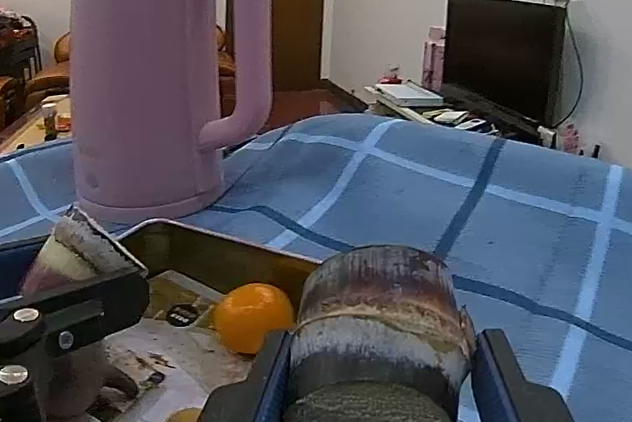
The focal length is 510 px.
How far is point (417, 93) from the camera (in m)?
2.38
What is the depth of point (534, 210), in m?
0.38
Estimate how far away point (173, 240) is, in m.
0.28
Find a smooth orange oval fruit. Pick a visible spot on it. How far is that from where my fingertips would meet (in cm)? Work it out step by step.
Where the fingertips would meet: pixel (386, 352), depth ≈ 12.9 cm
Smooth orange oval fruit: pixel (249, 312), depth ≈ 23.8 cm
Forward = object depth − fingertip depth = 23.8 − 12.9 = 10.9 cm
Right of the fingertips ≈ -6.6 cm
Down from the fingertips ≈ 1.2 cm
Straight-line distance = √(forward² + right² + down²) = √(10.9² + (-6.6)² + 1.2²) = 12.8 cm
